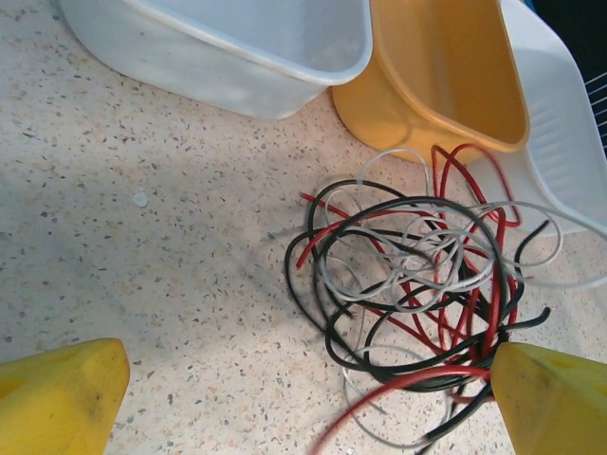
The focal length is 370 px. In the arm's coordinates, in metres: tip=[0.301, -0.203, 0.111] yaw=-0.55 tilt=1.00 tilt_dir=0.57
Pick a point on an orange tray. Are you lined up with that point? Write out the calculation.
Orange tray: pixel (446, 66)
Spot straight below the gripper: (190, 368)
Gap right in the image ≈ 0.209 m
Gap up in the image ≈ 0.278 m
Image right, in the arm's axes = (cos(yaw), sin(yaw)) = (cos(-0.55), sin(-0.55)) = (0.853, -0.523)
Image up, in the arm's axes = (-sin(yaw), cos(yaw)) = (0.523, 0.853)
Move = gap right * image right + gap up * image up = 0.209 * (0.853, -0.523) + 0.278 * (0.523, 0.853) = (0.324, 0.128) m
New position = tip + move = (0.301, -0.203) + (0.324, 0.128) = (0.625, -0.075) m
Distance to move = sqrt(0.324^2 + 0.128^2) = 0.348 m
Lined up (within 0.02 m)? 0.348 >= 0.02, so no
